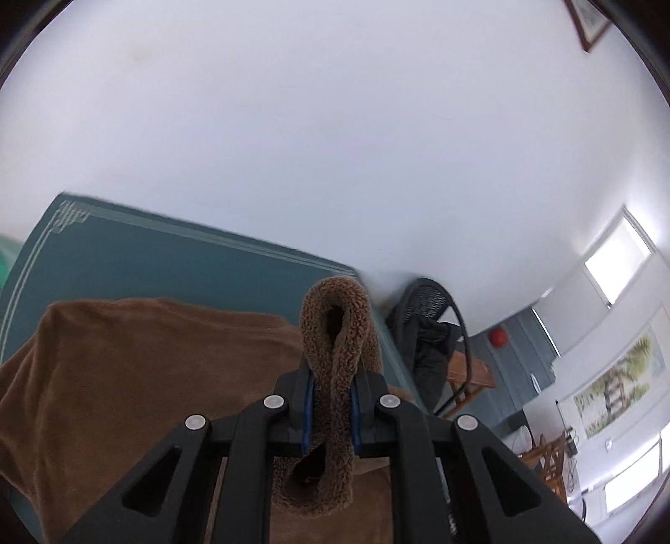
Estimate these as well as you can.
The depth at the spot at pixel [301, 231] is 556 mm.
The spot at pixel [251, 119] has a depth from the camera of 329 mm.
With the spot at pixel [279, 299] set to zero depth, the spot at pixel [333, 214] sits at 75 mm.
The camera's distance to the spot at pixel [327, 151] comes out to 414 mm.
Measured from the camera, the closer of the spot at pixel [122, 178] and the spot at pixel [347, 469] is the spot at pixel [347, 469].
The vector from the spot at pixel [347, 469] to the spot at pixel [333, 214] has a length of 511 mm.
